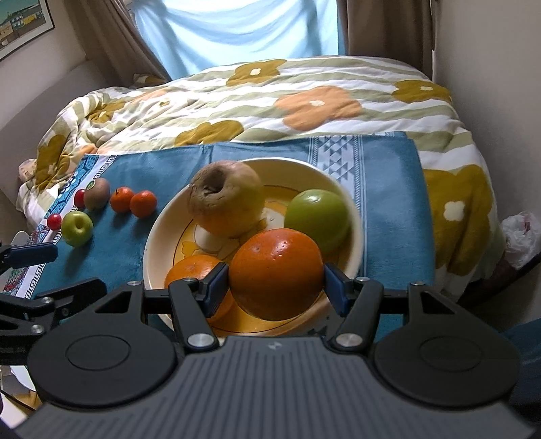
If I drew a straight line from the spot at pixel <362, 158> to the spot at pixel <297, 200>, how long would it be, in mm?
approx. 133 mm
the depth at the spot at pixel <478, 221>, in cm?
approx. 39.4 cm
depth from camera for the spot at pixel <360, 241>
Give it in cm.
approx. 18.9 cm
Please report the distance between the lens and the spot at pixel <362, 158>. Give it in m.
approx. 0.292 m
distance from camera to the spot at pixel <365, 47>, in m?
approx. 1.094 m
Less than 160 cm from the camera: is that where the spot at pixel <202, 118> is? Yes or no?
yes
